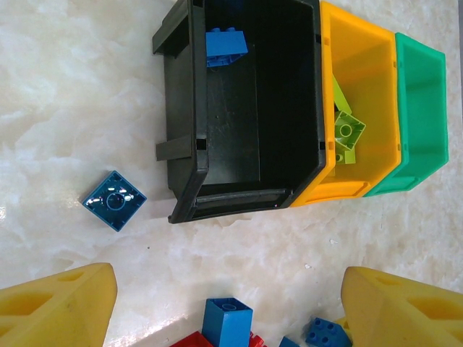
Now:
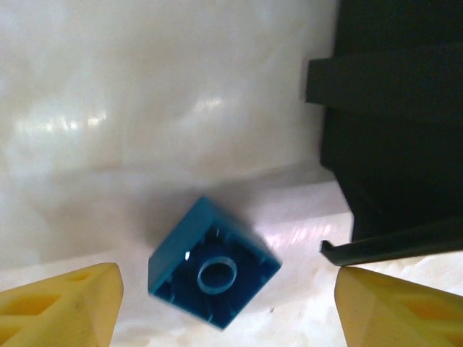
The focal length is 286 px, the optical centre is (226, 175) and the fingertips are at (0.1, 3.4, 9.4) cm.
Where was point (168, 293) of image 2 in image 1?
[91, 207]
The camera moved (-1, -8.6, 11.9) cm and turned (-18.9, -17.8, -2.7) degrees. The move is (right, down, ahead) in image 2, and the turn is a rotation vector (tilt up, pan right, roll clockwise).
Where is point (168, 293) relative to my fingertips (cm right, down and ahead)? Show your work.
In image 1: (91, 207)
Lens distortion: small
Without the rotation = (91, 207) rotated by (18.9, 17.8, 2.7) degrees = (188, 108)
Disparity in y = 108 − 293 = -185 px
Pixels from centre = 108 − 175 = -67 px
Depth = (focal length × move down − pixels from centre × move ahead) ÷ disparity = (286 × (-8.6) − (-67) × 11.9) ÷ (-185) = (-2459.6 − (-797.3)) ÷ (-185) = -1662.3 ÷ (-185) = 9.0 cm
Right of the camera = (x − centre x) × depth ÷ focal length = (168 − 226) × 9.0 ÷ 286 = -1.8 cm
Down from the camera = (y − centre y) × depth ÷ focal length = (293 − 175) × 9.0 ÷ 286 = 3.7 cm
Offset = (right, down, depth) − fingertips = (-1.8, 3.7, 9.0) − (0.1, 3.4, 9.4) = (-1.9, 0.3, -0.4) cm
Would the fingertips close on that exact spot? yes
